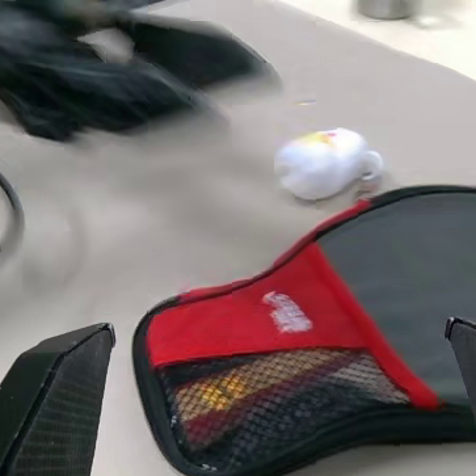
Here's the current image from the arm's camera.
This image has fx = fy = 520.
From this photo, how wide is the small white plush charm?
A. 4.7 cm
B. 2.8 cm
A
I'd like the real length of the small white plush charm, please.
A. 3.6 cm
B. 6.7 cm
B
